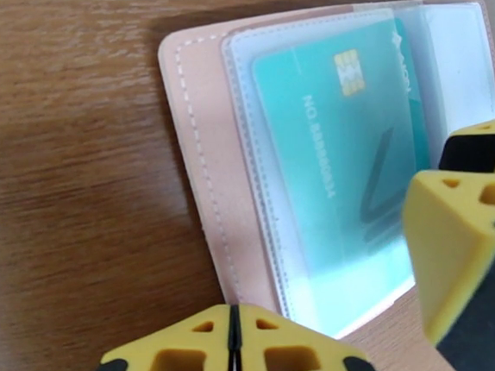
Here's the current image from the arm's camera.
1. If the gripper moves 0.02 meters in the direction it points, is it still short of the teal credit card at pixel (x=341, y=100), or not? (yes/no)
yes
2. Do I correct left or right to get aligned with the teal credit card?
right
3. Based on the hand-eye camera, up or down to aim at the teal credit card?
up
